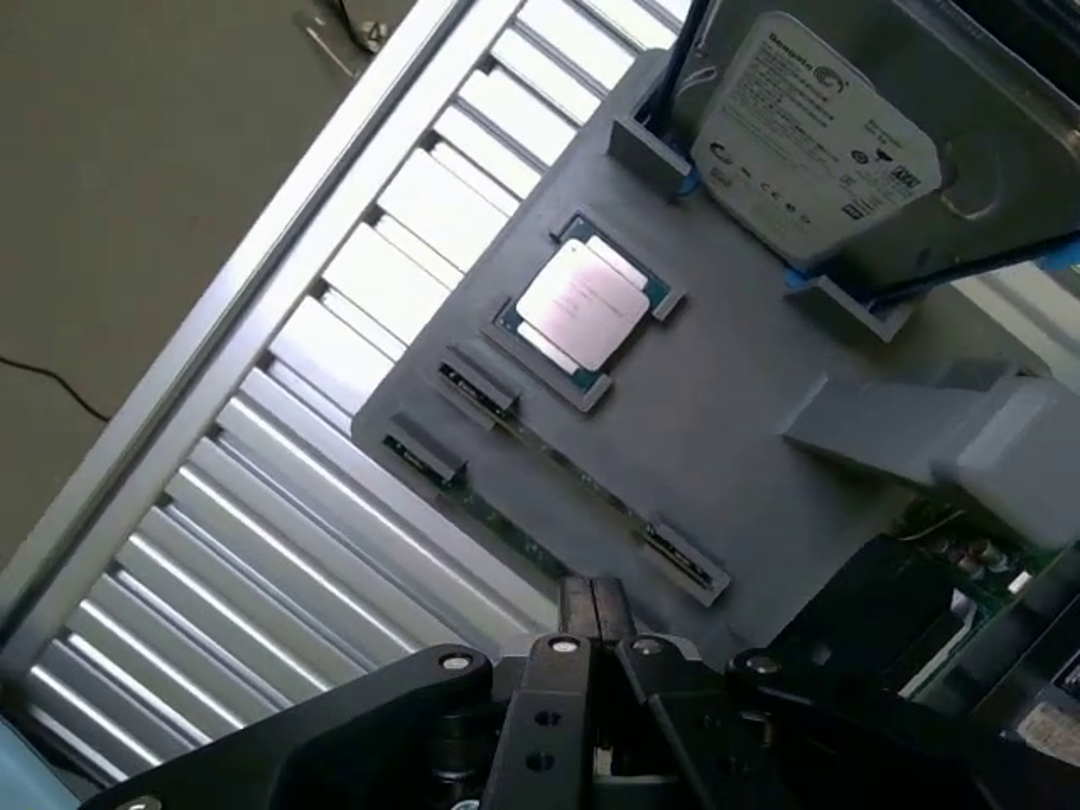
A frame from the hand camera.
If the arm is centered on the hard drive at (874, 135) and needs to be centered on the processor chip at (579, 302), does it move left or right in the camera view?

left

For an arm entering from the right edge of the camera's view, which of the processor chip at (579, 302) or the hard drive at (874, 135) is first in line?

the hard drive

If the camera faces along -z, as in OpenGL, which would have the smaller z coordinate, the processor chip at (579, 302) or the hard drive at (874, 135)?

the processor chip

